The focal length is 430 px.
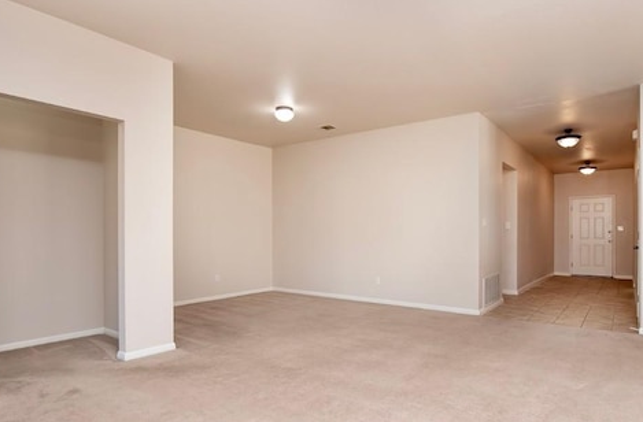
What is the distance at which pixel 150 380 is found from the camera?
3.18 metres

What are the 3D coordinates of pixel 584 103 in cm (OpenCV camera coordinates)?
(321, -130, 520)

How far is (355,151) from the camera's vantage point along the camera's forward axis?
7013 millimetres

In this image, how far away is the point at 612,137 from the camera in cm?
681

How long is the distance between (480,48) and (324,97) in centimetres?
196

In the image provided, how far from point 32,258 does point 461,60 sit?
4.59 metres

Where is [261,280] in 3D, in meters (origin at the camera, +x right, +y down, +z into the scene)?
(-1.11, 1.30, 7.88)

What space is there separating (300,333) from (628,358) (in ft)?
10.2

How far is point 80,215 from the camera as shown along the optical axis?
4.68m

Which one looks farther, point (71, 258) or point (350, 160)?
point (350, 160)

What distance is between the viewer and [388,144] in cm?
662

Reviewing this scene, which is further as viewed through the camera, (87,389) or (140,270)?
(140,270)

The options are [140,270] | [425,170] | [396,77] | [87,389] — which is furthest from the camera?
[425,170]

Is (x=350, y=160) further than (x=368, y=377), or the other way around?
(x=350, y=160)

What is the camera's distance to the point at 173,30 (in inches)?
140

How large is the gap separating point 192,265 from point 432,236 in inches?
146

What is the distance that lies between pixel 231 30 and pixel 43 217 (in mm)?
2711

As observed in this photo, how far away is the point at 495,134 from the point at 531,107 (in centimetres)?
95

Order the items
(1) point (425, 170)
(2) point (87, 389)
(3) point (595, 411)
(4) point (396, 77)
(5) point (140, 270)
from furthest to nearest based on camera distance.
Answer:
(1) point (425, 170) > (4) point (396, 77) > (5) point (140, 270) > (2) point (87, 389) > (3) point (595, 411)

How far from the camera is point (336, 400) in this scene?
2748 millimetres

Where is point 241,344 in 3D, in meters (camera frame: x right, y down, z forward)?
(-0.79, 1.34, 4.19)

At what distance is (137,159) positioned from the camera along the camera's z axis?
3.86m

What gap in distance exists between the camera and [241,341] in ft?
14.1
